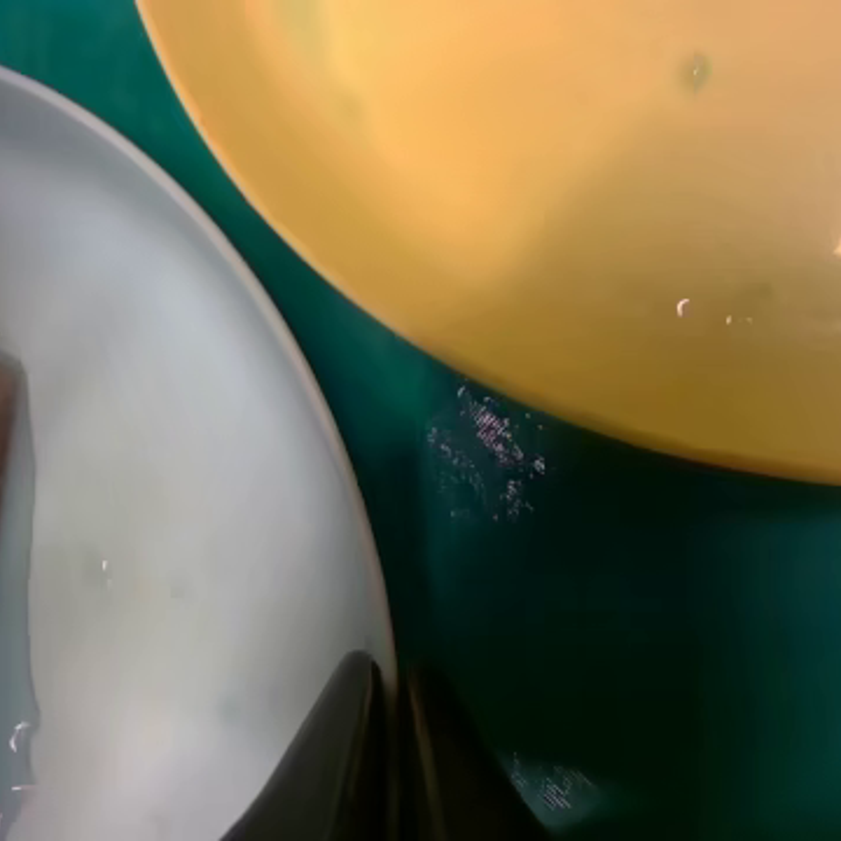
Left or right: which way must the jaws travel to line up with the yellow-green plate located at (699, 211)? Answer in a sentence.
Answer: Compared with the jaws, the yellow-green plate located at (699, 211) is off to the right.
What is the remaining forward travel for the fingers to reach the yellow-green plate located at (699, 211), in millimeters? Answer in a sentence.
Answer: The forward distance from the fingertips along the approach axis to the yellow-green plate located at (699, 211) is 22 mm.
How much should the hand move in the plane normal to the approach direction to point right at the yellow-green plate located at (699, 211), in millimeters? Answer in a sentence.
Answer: To center the yellow-green plate located at (699, 211) on the tool axis, the gripper moves 38 mm right and 56 mm up.
